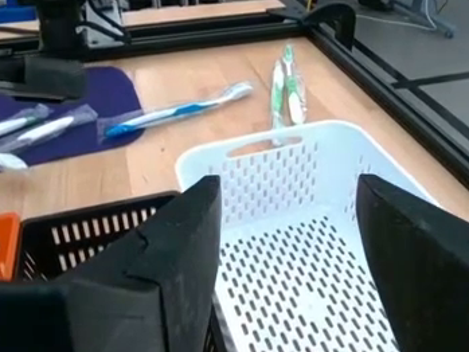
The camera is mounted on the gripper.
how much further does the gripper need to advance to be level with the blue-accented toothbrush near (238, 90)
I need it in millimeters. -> 417 mm
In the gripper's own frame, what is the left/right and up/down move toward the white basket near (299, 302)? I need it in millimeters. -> Right: 27 mm, down: 173 mm
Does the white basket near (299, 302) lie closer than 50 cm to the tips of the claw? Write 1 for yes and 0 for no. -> 1
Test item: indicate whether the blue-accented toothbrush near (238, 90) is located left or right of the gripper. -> Left
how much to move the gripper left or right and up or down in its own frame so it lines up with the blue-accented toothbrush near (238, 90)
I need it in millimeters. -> Left: 20 mm, down: 102 mm
